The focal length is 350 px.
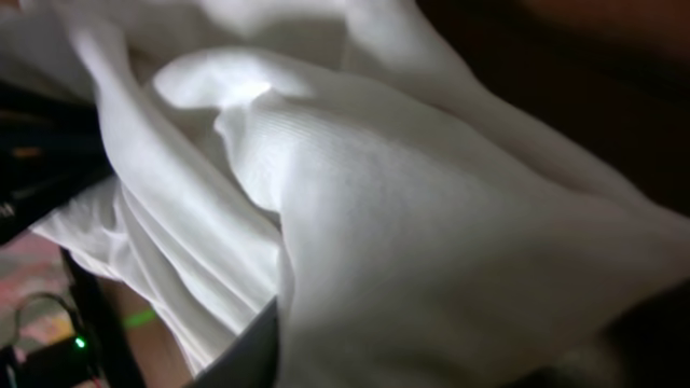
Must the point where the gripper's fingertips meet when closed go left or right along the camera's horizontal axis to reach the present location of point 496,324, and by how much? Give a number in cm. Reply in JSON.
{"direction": "right", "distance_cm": 3.1}

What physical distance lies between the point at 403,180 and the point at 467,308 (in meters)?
0.030

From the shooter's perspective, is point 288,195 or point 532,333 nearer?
point 532,333

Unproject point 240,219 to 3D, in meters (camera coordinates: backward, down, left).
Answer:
(-0.109, 0.008, 0.032)

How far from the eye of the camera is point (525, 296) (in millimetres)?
69

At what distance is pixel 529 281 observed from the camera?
0.226 ft

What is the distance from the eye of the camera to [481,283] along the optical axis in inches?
2.81

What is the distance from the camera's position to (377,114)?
0.287 feet

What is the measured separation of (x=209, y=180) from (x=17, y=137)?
0.373 feet

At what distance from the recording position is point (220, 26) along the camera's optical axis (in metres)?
0.128

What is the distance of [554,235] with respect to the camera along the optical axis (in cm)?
6.8

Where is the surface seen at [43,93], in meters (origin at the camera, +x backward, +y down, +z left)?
(-0.171, -0.049, 0.148)

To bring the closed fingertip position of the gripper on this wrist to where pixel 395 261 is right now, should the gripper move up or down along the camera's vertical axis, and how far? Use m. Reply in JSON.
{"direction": "up", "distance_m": 0.020}

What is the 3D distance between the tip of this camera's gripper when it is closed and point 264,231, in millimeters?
35

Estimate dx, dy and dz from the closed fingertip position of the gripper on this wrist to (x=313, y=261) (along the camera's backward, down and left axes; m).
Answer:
(0.012, -0.019, 0.007)

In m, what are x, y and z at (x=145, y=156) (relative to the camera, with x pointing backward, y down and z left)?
(-0.122, -0.013, 0.069)

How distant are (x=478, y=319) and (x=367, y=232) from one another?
0.029 m

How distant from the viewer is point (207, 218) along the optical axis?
4.52 inches

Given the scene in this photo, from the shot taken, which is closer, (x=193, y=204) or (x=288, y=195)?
(x=288, y=195)

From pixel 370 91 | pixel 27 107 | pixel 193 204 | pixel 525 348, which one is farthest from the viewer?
pixel 27 107

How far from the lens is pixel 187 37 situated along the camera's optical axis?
13.9 centimetres

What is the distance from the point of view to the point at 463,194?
2.93 inches

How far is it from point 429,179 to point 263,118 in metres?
0.051

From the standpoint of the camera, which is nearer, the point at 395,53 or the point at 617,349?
the point at 617,349

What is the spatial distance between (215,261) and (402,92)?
3.18 inches

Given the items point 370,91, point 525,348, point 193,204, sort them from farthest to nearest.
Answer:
point 193,204
point 370,91
point 525,348

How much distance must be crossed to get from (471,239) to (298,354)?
0.042 metres
